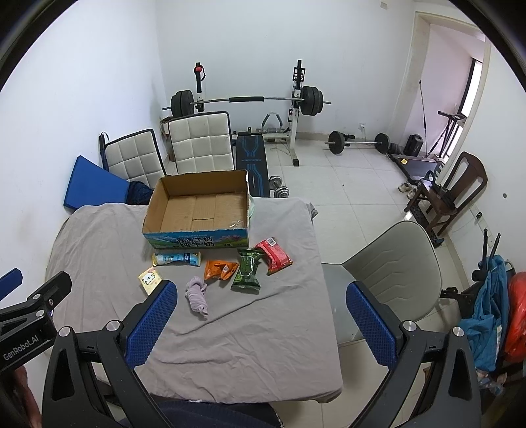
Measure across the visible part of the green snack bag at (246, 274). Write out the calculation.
Physical size ≈ 12.2 cm
Endpoints: (245, 289), (250, 249)
Apparent size = √((250 − 245)² + (289 − 249)²) = 40 px
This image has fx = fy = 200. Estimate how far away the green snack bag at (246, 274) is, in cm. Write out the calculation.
Depth = focal length × physical size / apparent size = 200 × 12.2 / 40 = 61.0 cm
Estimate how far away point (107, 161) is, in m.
1.005
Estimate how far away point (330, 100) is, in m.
2.023
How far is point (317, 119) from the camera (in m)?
2.239
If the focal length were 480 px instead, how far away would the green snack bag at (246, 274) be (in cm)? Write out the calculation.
Depth = focal length × physical size / apparent size = 480 × 12.2 / 40 = 146.4 cm
